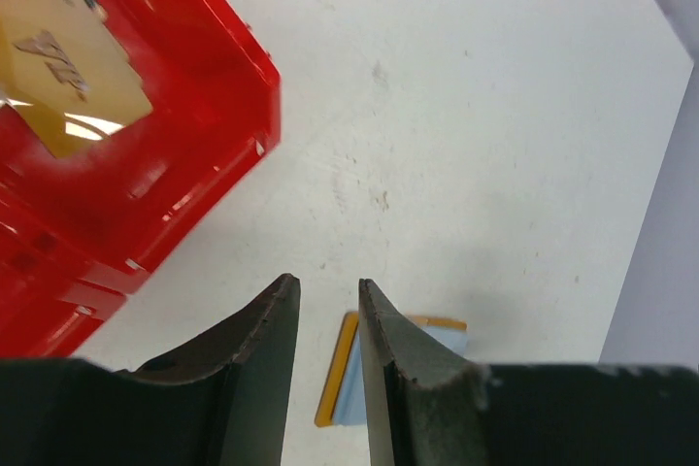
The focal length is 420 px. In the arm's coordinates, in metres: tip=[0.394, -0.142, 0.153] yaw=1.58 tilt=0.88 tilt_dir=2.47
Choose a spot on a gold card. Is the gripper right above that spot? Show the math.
Gold card: at (39, 43)
Spot straight below the gripper: (196, 220)
Error right in the picture ~ -0.069 m
Error up in the picture ~ 0.094 m
Picture right, in the arm's axes = (cos(yaw), sin(yaw)) = (cos(1.58), sin(1.58)) = (-0.009, 1.000)
Picture up, in the arm's axes = (-sin(yaw), cos(yaw)) = (-1.000, -0.009)
Move = error right * picture right + error up * picture up = -0.069 * (-0.009, 1.000) + 0.094 * (-1.000, -0.009) = (-0.093, -0.070) m
Goal = tip + move = (0.394, -0.142) + (-0.093, -0.070) = (0.301, -0.212) m
Length of the move = sqrt((-0.093)**2 + (-0.070)**2) = 0.116 m
Lined up (within 0.02 m)? 0.116 >= 0.02, so no
